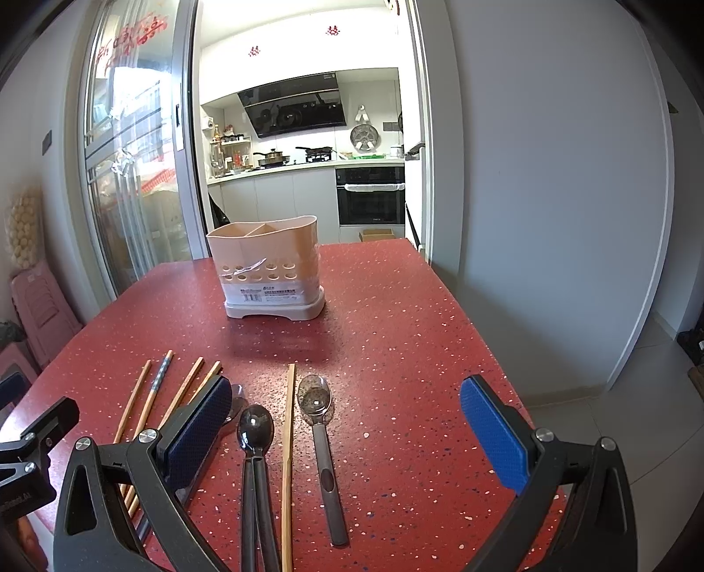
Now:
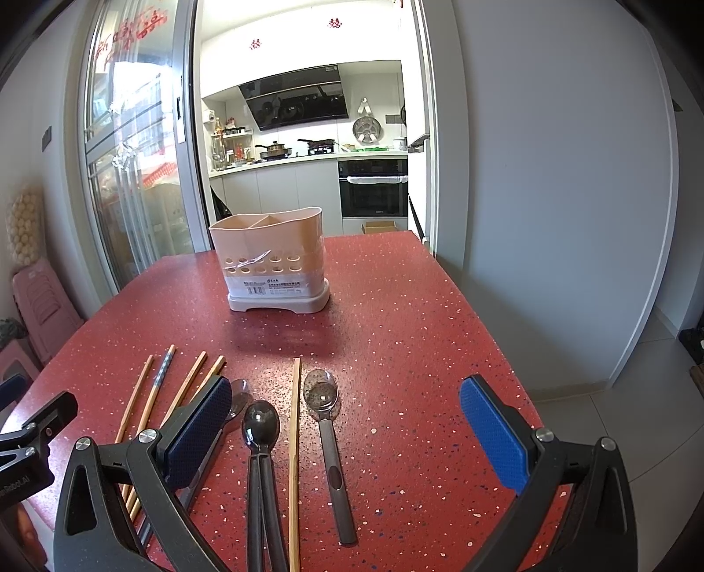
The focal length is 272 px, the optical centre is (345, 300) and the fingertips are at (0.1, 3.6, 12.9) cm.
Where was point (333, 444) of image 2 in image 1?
[326, 447]
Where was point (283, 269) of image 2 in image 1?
[278, 277]
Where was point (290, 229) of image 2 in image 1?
[286, 237]
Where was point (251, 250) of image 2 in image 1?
[247, 257]
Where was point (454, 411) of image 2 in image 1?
[446, 415]
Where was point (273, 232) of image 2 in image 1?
[268, 241]
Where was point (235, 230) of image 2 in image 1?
[232, 238]
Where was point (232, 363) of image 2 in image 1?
[228, 368]
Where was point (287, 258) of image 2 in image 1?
[283, 266]
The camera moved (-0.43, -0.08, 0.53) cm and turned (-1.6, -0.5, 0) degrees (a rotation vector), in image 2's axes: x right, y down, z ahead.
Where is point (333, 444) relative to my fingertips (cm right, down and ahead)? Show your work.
Match in image 1: (326, 447)
Lens distortion: too large to triangulate
Depth ≈ 19.5 cm
Right of the camera ≈ -0.9 cm
Down from the camera ≈ 11.4 cm
Offset = (right, down, depth) - fingertips = (-0.9, 11.4, 19.5) - (0.1, 3.6, 12.9) = (-1.0, 7.8, 6.6) cm
Is that point where the fingertips would close? no
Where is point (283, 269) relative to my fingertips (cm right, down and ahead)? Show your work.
Match in image 1: (278, 277)
Lens distortion: small
With the camera's turn undone = (278, 277) rotated by (1.6, 0.5, 0) degrees = (280, 269)
Parallax in x = 280 - 283 = -3 px, too small to triangulate
Depth ≈ 34.2 cm
Right of the camera ≈ -8.0 cm
Down from the camera ≈ -4.0 cm
Offset = (right, down, depth) - fingertips = (-8.0, -4.0, 34.2) - (0.1, 3.6, 12.9) = (-8.1, -7.6, 21.3) cm
Is that point where the fingertips would close? no
